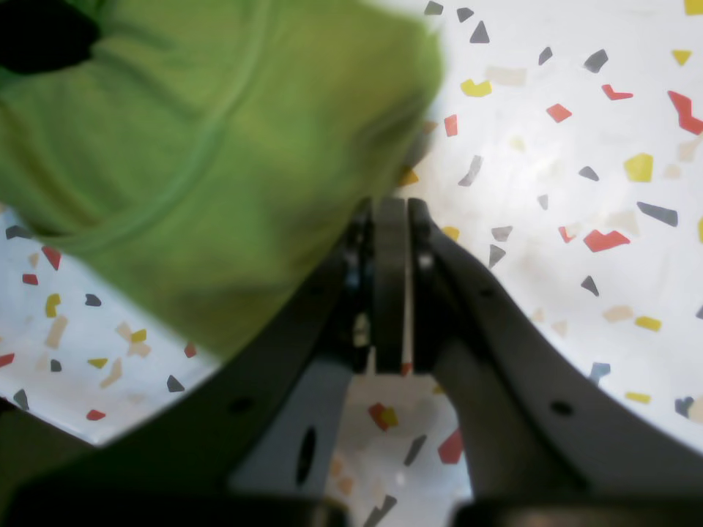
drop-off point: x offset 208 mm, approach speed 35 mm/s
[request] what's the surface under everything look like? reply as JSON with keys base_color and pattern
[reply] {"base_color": "white", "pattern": "multicolored terrazzo-style chips"}
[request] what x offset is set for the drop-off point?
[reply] 208 mm
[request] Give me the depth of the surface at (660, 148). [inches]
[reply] 5.8
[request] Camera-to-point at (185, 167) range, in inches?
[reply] 8.0
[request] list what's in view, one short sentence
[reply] A green piece of fabric, a dark gripper and a speckled white surface are in view.
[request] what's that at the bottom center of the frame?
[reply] dark gripper fingers
